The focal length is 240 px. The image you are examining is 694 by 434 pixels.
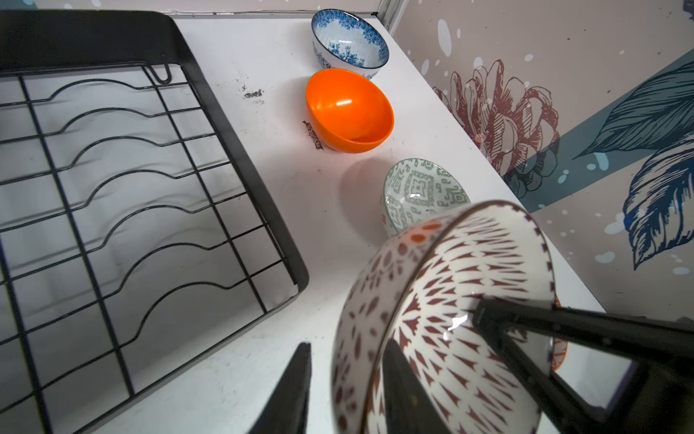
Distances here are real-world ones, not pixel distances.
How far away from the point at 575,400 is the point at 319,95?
31.8 cm

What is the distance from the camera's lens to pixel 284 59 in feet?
1.22

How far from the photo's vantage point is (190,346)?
0.19 metres

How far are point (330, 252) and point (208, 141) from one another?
176mm

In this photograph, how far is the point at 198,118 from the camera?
275 millimetres

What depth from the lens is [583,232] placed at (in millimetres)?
430

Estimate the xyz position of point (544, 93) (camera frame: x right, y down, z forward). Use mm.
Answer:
(330, -184, 404)

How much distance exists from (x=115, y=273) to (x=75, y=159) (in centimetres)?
10.4

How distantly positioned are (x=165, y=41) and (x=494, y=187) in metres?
0.48

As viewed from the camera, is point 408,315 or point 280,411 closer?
point 280,411

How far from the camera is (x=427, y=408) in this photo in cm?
6.3

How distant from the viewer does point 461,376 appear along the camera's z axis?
12.8cm

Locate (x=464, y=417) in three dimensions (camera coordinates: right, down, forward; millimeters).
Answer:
(59, 95, 120)

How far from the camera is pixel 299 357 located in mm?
83

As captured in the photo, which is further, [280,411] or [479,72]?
[479,72]

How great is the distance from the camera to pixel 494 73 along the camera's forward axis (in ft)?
1.47

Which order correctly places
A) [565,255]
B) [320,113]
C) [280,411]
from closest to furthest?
[280,411], [320,113], [565,255]

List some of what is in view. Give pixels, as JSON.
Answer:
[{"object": "black wire dish rack", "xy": [112, 187]}]
